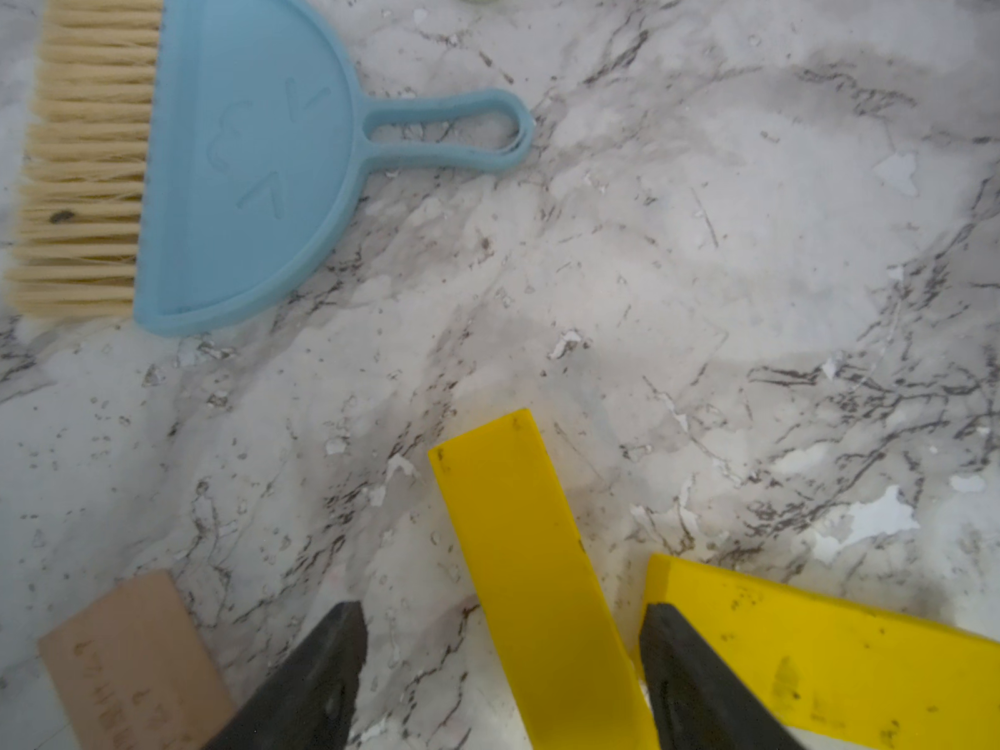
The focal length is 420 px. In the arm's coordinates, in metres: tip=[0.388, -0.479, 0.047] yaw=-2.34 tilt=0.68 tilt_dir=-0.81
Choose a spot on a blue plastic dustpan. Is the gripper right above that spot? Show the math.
Blue plastic dustpan: pixel (262, 152)
Going straight down, the gripper lands at: (498, 610)
Offset right in the picture ≈ -0.076 m
Offset up in the picture ≈ 0.128 m
Picture right, in the arm's axes = (cos(yaw), sin(yaw)) = (cos(-2.34), sin(-2.34)) = (-0.696, -0.718)
Picture up, in the arm's axes = (-sin(yaw), cos(yaw)) = (0.718, -0.696)
Move = offset right × picture right + offset up × picture up = -0.076 × (-0.696, -0.718) + 0.128 × (0.718, -0.696) = (0.145, -0.035) m
Target = tip + move = (0.388, -0.479) + (0.145, -0.035) = (0.533, -0.514) m
Distance to move = √(0.145² + (-0.035)²) = 0.149 m
Lined up (within 0.02 m)? 0.149 ≥ 0.02, so no
